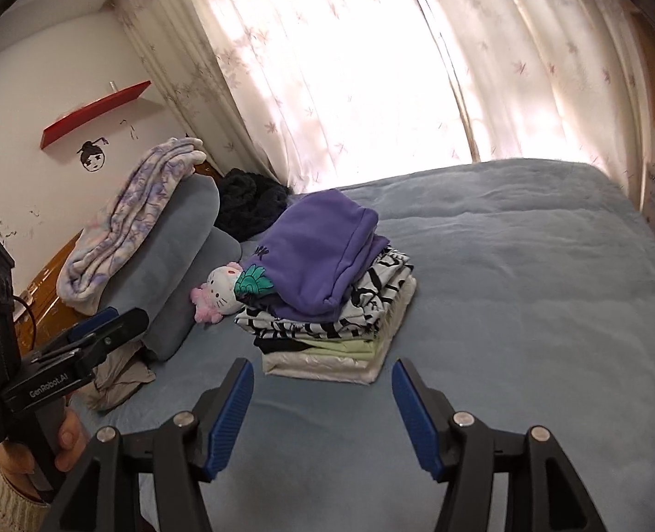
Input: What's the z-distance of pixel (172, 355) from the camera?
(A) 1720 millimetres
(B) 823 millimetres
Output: B
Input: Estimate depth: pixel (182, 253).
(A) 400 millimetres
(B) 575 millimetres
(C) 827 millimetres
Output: C
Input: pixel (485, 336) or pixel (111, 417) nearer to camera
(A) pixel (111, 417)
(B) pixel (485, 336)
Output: B
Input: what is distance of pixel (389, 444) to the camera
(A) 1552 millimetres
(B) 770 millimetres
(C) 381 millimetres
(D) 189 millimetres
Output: C
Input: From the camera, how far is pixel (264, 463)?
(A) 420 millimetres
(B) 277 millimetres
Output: A
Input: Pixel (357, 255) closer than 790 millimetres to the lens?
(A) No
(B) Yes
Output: B
